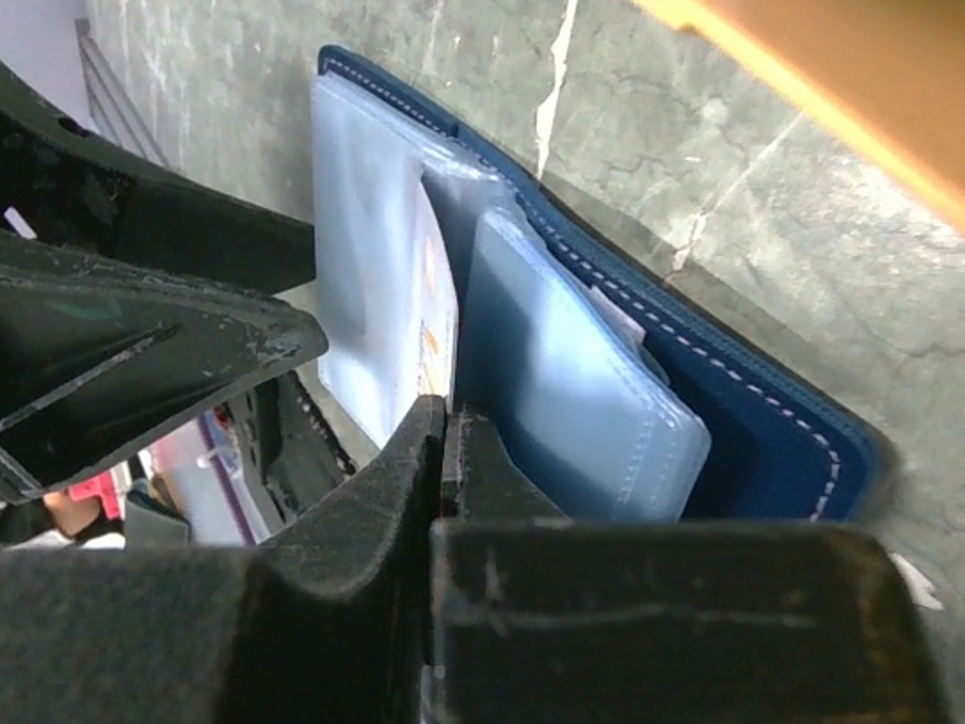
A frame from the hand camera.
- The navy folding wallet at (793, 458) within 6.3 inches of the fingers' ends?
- Yes
